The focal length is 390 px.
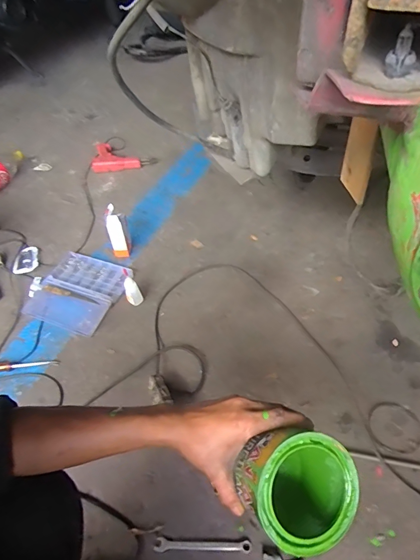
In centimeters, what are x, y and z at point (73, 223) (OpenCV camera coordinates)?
(-44.8, -18.7, 129.2)

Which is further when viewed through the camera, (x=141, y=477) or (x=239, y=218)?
(x=239, y=218)

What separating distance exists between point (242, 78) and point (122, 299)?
0.741 m

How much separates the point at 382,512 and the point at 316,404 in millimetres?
216

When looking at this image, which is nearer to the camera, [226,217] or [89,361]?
[89,361]

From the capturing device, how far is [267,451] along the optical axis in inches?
14.61

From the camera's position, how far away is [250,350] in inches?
36.07

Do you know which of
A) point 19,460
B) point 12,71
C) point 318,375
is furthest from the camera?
point 12,71

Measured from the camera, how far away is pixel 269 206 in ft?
4.077

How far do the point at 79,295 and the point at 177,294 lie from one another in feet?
0.860

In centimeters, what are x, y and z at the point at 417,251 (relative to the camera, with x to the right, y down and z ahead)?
(11.9, -1.7, 22.6)

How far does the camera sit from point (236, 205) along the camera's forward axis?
1.287 metres

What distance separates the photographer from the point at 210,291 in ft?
3.439

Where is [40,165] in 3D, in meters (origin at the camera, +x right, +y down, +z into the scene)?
(-0.666, -0.451, 1.546)

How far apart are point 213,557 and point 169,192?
1.067 metres

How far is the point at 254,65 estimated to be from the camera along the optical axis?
36.7 centimetres

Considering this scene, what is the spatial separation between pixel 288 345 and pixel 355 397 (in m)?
0.181

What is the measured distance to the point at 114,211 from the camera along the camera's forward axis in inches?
41.64

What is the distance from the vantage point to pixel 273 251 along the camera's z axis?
115.1 cm

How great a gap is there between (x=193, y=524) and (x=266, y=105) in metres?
0.689

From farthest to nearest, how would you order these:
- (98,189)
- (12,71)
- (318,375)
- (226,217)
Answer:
1. (12,71)
2. (98,189)
3. (226,217)
4. (318,375)

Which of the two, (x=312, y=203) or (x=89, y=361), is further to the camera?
(x=312, y=203)

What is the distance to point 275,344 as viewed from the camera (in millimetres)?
930
